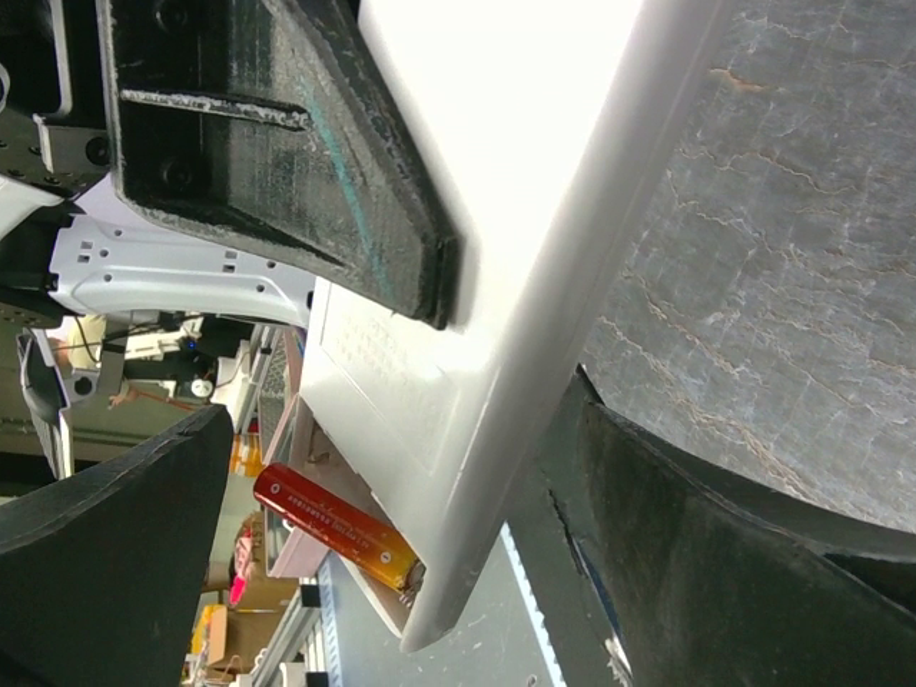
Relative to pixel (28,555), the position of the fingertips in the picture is higher.
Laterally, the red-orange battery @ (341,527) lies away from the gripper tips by 13 millimetres to the left.
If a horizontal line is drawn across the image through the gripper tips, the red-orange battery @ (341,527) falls below it.
